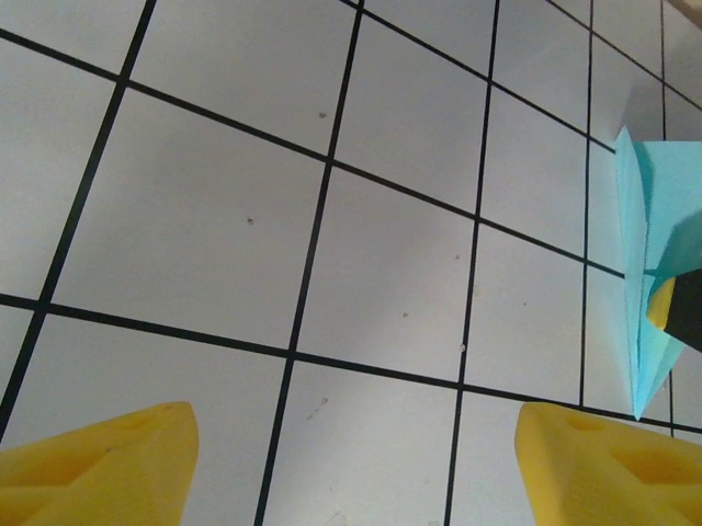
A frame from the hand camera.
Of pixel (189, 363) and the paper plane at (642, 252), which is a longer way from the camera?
paper plane at (642, 252)
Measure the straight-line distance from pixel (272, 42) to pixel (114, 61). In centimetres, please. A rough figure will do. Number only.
8
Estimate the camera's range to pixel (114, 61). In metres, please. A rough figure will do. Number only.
0.19
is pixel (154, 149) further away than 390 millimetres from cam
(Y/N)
N
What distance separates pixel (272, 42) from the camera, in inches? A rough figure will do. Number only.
9
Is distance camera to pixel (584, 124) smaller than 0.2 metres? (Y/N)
N
